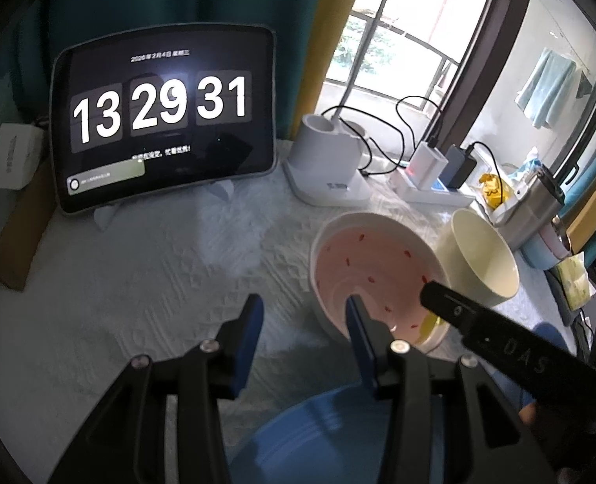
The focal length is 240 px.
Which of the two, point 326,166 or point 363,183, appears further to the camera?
point 363,183

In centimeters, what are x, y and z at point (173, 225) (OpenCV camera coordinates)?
(-11.4, -1.5, 20.0)

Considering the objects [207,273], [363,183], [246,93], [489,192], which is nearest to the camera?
[207,273]

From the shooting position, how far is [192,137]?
0.201 m

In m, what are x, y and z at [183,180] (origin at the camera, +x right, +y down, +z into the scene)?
(-0.113, -0.061, 0.214)

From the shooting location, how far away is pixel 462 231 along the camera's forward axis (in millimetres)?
238

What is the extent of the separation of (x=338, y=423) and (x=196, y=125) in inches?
10.70

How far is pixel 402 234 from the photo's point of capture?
194mm

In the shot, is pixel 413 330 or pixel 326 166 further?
pixel 326 166

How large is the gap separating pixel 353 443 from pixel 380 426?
23 millimetres

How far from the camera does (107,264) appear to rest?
158mm

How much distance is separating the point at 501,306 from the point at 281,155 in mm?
372

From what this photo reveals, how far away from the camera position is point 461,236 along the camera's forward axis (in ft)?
0.792

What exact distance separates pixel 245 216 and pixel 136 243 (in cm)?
10.9

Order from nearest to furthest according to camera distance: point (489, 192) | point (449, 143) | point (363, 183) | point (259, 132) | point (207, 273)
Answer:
point (207, 273), point (259, 132), point (363, 183), point (489, 192), point (449, 143)

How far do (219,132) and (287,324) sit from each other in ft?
0.620

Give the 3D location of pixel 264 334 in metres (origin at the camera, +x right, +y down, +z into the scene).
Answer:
(-0.025, 0.067, 0.166)

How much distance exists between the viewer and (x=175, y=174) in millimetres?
208

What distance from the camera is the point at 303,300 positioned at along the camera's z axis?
19.1 centimetres

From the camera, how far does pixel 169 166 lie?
0.201m

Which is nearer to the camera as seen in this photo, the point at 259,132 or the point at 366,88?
the point at 259,132

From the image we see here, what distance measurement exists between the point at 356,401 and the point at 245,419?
7.3cm

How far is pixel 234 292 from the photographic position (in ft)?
0.588
